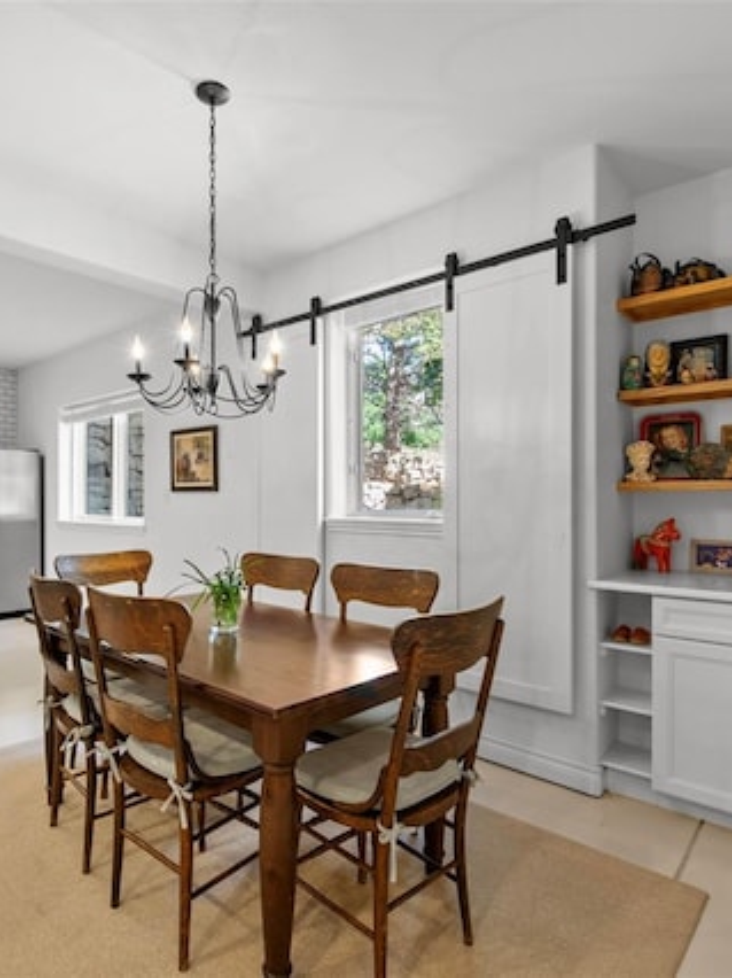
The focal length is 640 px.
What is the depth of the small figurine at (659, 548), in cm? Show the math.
Endpoints: (667, 517), (667, 573)
Physical span ≈ 25.6 cm
Span in the image = 573 − 517 = 56 px
Distance = focal length × physical span / span in the image = 640 × 25.6 / 56 = 292.6 cm
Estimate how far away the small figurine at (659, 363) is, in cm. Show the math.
Endpoints: (658, 340), (657, 387)
Physical span ≈ 21.1 cm
Span in the image = √((658 − 657)² + (387 − 340)²) = 47 px
Distance = focal length × physical span / span in the image = 640 × 21.1 / 47 = 287.3 cm
